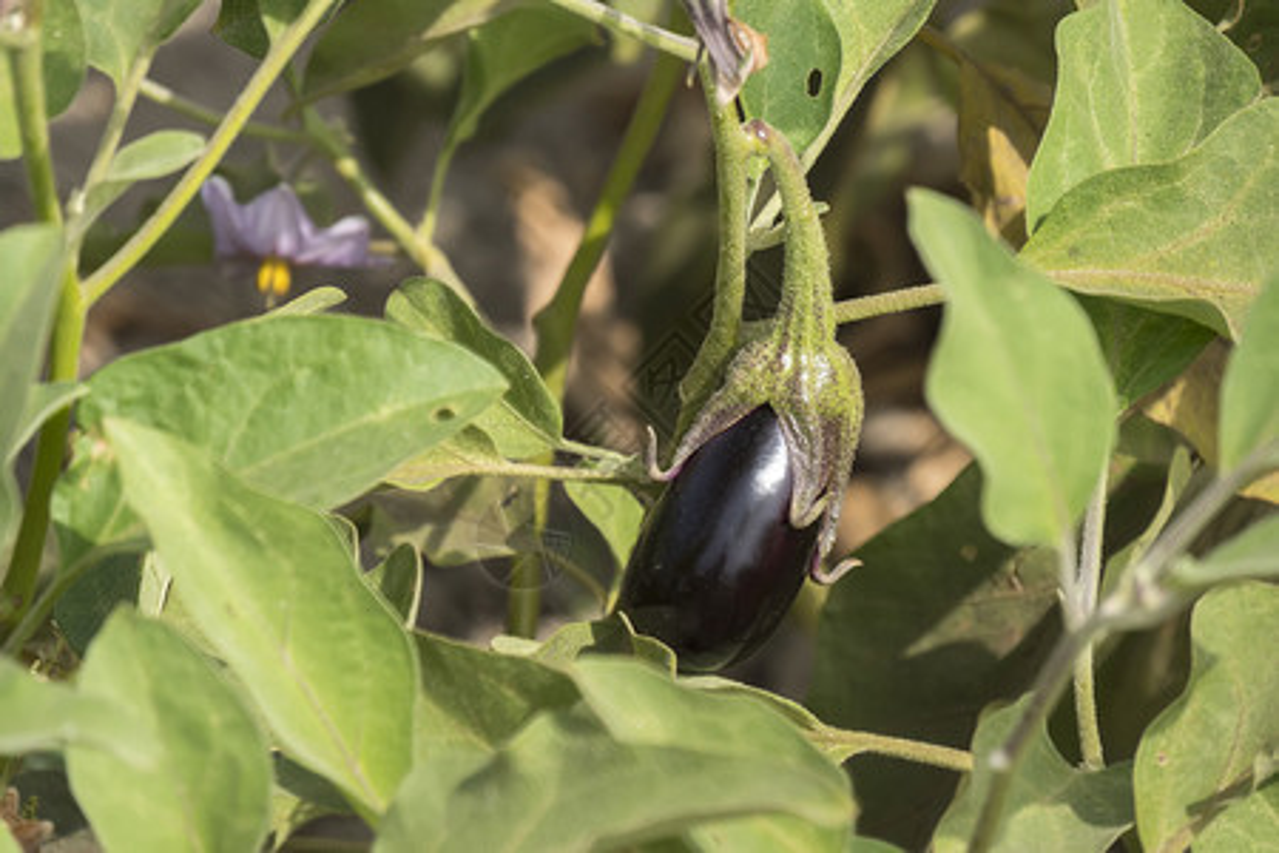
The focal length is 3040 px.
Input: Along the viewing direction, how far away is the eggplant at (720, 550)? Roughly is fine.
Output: About 80 cm
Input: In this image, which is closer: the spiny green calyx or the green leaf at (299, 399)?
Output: The green leaf
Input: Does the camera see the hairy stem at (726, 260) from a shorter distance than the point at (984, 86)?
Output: Yes
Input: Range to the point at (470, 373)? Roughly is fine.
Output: About 70 cm
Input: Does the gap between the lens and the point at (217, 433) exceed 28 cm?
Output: Yes
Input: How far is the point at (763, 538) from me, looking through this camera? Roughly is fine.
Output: About 80 cm
